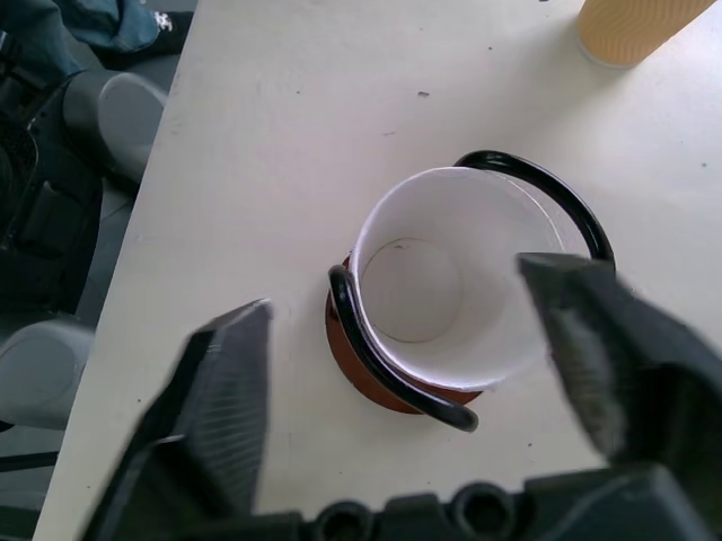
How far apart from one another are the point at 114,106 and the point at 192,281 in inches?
9.16

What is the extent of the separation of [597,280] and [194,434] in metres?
0.071

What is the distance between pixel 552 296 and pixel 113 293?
0.717ft

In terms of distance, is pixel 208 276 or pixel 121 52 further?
pixel 121 52

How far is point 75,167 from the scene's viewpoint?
368 mm

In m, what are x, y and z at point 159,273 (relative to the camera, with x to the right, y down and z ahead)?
(-0.104, 0.002, 0.235)

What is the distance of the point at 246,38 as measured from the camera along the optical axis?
0.273m

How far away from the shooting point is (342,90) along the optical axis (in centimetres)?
27.2

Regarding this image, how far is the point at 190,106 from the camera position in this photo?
0.849 feet

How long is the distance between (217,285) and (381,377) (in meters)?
0.129

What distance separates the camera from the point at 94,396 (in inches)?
8.66

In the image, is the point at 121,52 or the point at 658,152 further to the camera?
the point at 121,52

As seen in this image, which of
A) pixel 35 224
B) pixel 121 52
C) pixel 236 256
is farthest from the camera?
pixel 121 52

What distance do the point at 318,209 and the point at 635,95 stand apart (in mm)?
227

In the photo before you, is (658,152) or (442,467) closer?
(442,467)

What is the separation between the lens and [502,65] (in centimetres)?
28.9

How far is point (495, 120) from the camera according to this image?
279 mm

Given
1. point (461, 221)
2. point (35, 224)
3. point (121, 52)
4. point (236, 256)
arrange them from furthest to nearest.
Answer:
1. point (121, 52)
2. point (35, 224)
3. point (236, 256)
4. point (461, 221)

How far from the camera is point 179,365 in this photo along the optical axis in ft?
0.242

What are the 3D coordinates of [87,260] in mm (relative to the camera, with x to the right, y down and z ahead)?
(-242, -8, 398)

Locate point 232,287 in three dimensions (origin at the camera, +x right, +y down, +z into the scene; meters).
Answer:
(-0.065, 0.010, 0.237)

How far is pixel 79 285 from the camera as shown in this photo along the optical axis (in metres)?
0.398

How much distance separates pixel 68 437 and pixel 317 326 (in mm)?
133
